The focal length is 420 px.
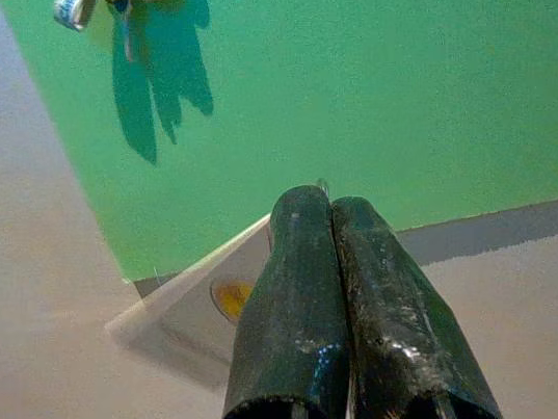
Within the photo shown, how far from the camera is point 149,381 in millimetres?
449

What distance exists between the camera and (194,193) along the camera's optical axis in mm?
338

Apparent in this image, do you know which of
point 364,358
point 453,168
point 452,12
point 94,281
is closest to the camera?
point 364,358

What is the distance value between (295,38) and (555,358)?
0.423 meters

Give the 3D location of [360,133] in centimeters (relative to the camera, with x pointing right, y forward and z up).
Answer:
(6.2, 31.8, 5.8)

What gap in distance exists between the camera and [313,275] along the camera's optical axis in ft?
0.217

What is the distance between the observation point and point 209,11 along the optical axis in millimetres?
280

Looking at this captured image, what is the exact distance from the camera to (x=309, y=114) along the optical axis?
1.021 ft

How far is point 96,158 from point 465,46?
11.29 inches

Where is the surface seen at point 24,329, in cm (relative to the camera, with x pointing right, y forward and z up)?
(-24.6, 42.1, -11.5)

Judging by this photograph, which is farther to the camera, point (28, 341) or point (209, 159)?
point (28, 341)

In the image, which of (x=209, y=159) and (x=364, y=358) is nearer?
(x=364, y=358)

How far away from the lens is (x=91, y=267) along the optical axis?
38.3cm

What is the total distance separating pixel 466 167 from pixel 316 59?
5.87 inches

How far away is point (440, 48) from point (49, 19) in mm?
271

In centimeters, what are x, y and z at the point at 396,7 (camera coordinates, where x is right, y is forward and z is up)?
(8.1, 28.1, 13.9)

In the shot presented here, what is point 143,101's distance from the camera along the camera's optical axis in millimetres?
306

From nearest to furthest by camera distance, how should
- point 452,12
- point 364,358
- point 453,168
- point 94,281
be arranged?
point 364,358
point 452,12
point 453,168
point 94,281

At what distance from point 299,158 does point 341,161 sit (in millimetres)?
33

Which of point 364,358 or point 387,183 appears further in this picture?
point 387,183

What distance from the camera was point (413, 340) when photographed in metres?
0.058

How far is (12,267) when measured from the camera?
388 millimetres

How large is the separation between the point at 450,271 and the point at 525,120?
0.488ft
